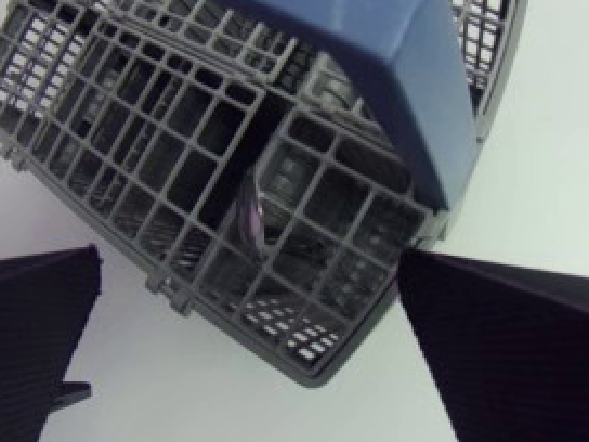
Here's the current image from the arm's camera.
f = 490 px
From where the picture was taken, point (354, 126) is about 0.146 m away.
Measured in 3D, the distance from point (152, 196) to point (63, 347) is 0.084 m.
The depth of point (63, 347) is 0.091 m.
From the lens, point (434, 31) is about 0.064 m away.
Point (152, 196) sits 0.167 m from the camera.
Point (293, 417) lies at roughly 0.261 m from the camera.
